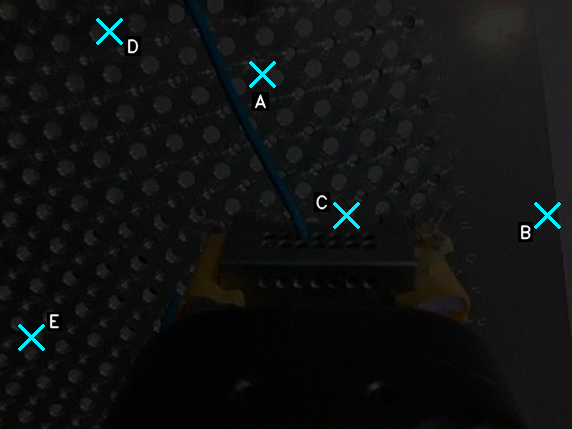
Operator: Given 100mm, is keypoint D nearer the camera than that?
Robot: No.
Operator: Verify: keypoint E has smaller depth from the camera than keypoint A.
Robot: No.
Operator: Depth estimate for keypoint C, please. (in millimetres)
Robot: About 296mm.
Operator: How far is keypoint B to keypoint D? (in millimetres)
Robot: About 251mm.
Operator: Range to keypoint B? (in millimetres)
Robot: About 289mm.
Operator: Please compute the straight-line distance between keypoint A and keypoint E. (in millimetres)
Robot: About 206mm.
